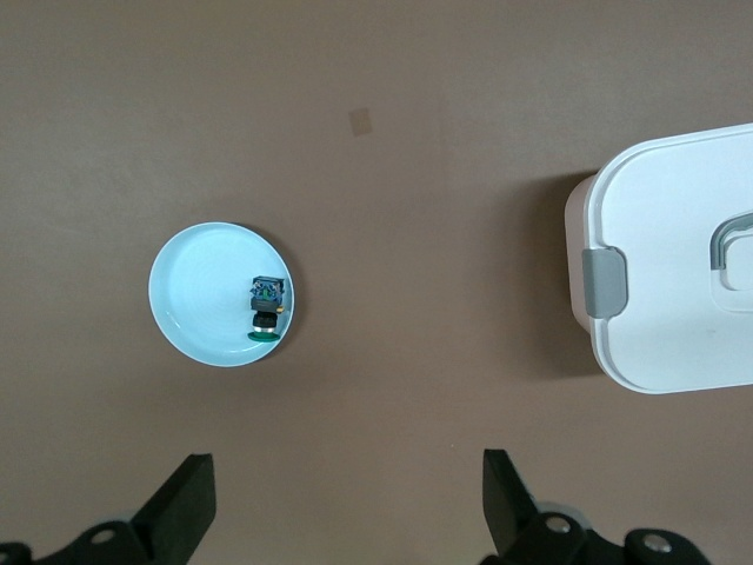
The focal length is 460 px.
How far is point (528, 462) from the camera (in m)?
0.616
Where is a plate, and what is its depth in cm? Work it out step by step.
Location: (205, 270)
Edges: (150, 294), (293, 294)
Apparent size = 293 - 150 = 143 px
Actual size: about 18.4 cm
Depth = focal length * actual size / apparent size = 460 * 18.4 / 143 = 59.2 cm
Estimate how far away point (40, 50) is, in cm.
53.9
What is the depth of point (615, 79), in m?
0.523
